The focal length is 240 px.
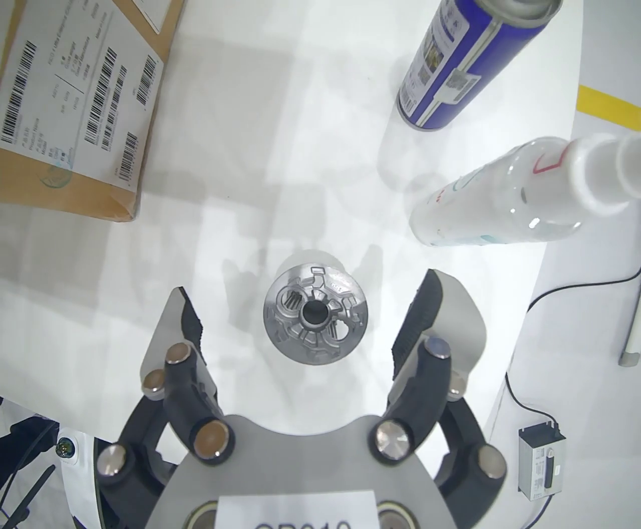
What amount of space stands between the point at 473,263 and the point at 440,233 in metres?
0.059

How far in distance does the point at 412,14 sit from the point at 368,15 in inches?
1.28

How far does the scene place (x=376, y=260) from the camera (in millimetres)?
177

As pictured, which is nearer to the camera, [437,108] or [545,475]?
[437,108]

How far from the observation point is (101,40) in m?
0.116

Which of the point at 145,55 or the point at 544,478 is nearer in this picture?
the point at 145,55

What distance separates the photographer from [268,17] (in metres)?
0.170

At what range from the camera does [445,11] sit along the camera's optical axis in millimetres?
91

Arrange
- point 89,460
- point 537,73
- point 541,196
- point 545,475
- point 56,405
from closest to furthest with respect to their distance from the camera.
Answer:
point 541,196, point 537,73, point 56,405, point 89,460, point 545,475

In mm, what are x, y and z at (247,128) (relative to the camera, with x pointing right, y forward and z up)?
(-49, 176, 99)

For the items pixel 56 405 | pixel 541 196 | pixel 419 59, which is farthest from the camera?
pixel 56 405

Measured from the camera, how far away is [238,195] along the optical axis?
180 millimetres

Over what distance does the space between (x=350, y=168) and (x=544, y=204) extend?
0.402 ft

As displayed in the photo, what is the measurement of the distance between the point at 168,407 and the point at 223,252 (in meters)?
0.130

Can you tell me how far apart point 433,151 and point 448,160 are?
1.2cm

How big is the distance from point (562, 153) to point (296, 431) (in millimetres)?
228

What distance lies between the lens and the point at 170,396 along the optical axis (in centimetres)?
6.7

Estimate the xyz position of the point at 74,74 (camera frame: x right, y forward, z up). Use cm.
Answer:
(-12.0, 10.8, 9.5)

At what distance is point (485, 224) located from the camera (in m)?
0.097

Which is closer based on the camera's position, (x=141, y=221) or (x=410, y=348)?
(x=410, y=348)

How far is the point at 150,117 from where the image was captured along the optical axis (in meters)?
0.172

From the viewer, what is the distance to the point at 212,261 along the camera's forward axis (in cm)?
18.5

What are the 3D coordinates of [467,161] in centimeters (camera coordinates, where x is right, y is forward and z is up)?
(11.2, 16.8, 7.3)
